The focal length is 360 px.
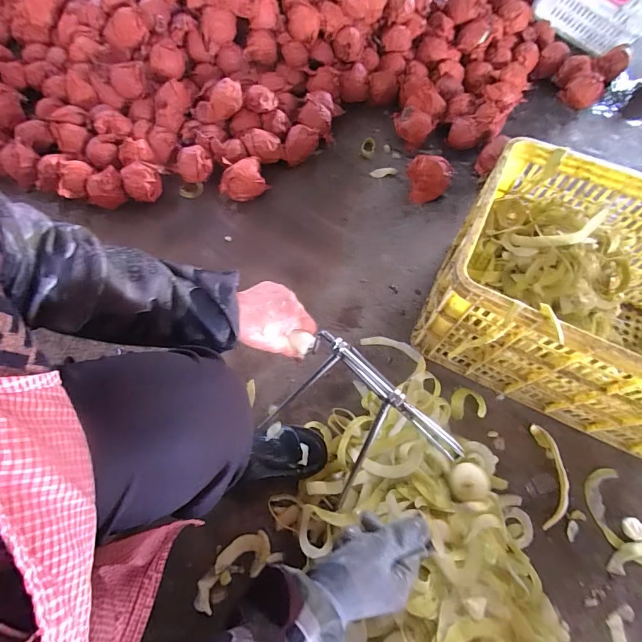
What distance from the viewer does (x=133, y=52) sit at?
40.21 inches

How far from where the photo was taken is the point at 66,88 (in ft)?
3.27

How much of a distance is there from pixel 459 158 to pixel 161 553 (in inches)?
43.77

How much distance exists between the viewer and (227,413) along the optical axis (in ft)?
0.91

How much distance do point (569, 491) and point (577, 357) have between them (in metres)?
0.30

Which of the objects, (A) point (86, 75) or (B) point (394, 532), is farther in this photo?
(A) point (86, 75)

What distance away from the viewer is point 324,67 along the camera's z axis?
3.442 ft

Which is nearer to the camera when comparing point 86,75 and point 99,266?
point 99,266

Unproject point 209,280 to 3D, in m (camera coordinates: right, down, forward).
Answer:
(-0.120, -0.044, 0.389)

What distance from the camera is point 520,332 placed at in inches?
21.99

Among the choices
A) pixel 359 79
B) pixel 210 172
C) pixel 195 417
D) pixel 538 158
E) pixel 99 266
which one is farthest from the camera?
pixel 359 79

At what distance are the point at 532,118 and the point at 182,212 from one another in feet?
3.57

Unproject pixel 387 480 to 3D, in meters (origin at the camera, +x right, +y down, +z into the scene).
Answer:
(0.113, 0.270, 0.611)

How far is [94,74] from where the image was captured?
1004 mm

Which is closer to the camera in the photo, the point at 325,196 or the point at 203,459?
the point at 203,459

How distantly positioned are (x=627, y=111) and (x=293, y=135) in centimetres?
105.0

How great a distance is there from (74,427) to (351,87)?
1166 mm

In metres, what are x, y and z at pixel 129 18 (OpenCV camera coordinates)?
(-0.525, -0.827, 0.987)

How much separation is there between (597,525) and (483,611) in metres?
0.31

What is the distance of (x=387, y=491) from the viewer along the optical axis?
23.79 inches

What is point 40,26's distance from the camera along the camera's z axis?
107.1cm

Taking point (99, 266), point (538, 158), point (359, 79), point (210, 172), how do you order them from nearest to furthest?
point (99, 266), point (538, 158), point (210, 172), point (359, 79)

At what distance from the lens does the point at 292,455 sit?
2.060ft
